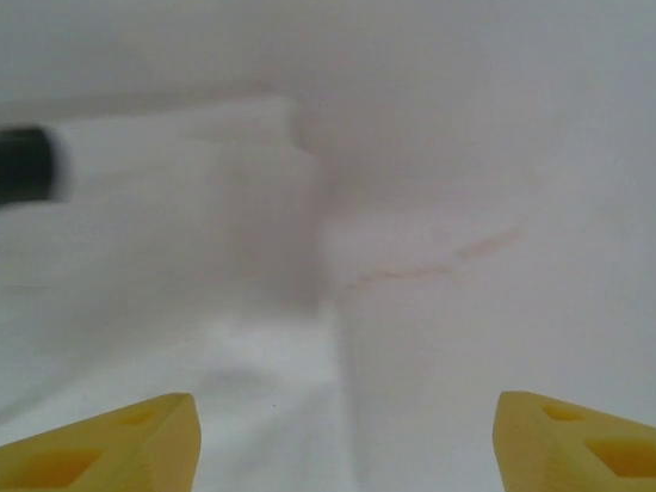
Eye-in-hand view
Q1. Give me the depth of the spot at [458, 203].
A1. 187 millimetres

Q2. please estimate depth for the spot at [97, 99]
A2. 190 millimetres

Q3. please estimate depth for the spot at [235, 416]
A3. 182 millimetres

